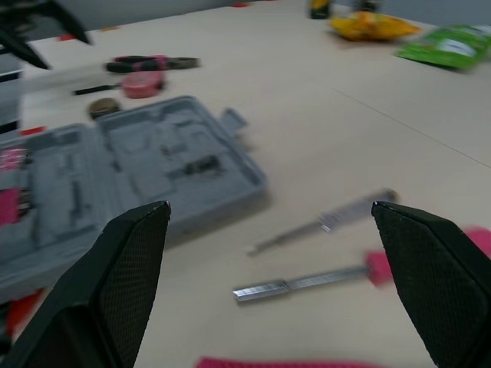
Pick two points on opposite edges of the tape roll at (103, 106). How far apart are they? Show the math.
True size ≈ 3.8 cm
Opposite edges: (88, 112), (117, 102)
Size in pixels = √((117 − 88)² + (112 − 102)²) = 31 px
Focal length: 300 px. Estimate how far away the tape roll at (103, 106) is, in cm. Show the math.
Distance = focal length × true size ÷ size in pixels = 300 × 3.8 ÷ 31 = 36.8 cm
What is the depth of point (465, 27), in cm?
44.8
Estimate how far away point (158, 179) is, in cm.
26.9
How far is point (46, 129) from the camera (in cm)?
37.5
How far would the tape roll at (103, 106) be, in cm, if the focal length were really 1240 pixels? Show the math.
Distance = focal length × true size ÷ size in pixels = 1240 × 3.8 ÷ 31 = 152.0 cm
